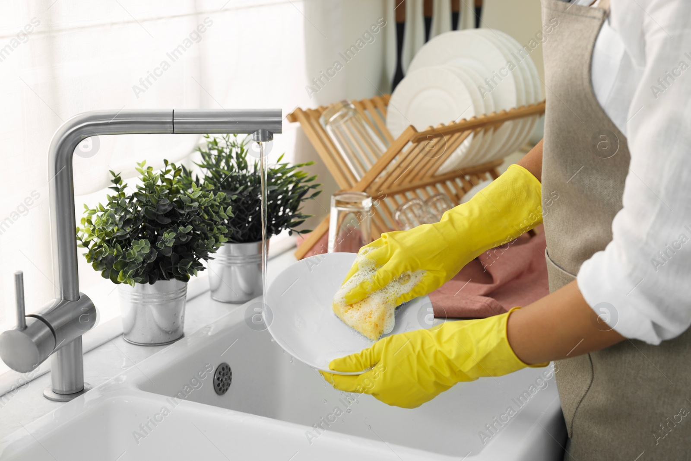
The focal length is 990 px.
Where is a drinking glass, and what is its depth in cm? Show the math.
Pixel: (350, 222)
Endpoints: (345, 252), (354, 192)
Apparent span = sqrt((354 - 345)^2 + (252 - 192)^2) = 61 px
Real span: about 9.3 cm
Depth = focal length * real span / apparent span = 990 * 9.3 / 61 = 150.9 cm
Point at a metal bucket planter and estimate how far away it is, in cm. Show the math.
Pixel: (153, 312)
Endpoints: (122, 335), (186, 287)
Apparent span = sqrt((186 - 122)^2 + (335 - 287)^2) = 80 px
Real span: about 10.4 cm
Depth = focal length * real span / apparent span = 990 * 10.4 / 80 = 128.7 cm
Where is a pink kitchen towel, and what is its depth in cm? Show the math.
Pixel: (488, 279)
Endpoints: (307, 254), (546, 277)
Apparent span = sqrt((546 - 307)^2 + (277 - 254)^2) = 240 px
Real span: about 36.7 cm
Depth = focal length * real span / apparent span = 990 * 36.7 / 240 = 151.4 cm
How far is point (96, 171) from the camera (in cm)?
136.2
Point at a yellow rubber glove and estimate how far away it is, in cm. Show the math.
Pixel: (428, 361)
Endpoints: (330, 382), (546, 364)
Apparent span = sqrt((546 - 330)^2 + (382 - 364)^2) = 217 px
Real span: about 24.4 cm
Depth = focal length * real span / apparent span = 990 * 24.4 / 217 = 111.3 cm
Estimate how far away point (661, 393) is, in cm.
104.9
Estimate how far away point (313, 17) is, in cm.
175.8
